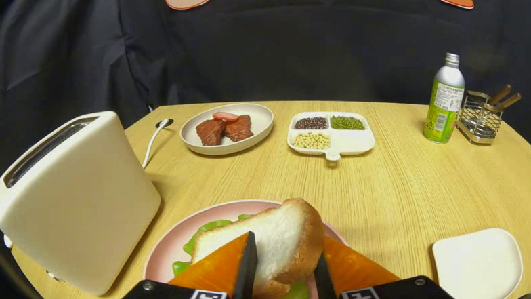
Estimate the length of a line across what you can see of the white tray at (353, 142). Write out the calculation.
Real size ≈ 17.7 cm
Edge pixels: (287, 136), (374, 136)
Apparent size = 374 - 287 = 87 px
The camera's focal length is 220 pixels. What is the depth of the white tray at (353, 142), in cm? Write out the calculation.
Distance = focal length * real size / apparent size = 220 * 17.7 / 87 = 44.8 cm
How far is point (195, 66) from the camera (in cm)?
78.1
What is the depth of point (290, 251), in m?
0.106
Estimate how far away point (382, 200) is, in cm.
28.4
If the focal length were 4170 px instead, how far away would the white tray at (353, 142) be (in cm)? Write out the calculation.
Distance = focal length * real size / apparent size = 4170 * 17.7 / 87 = 848.4 cm
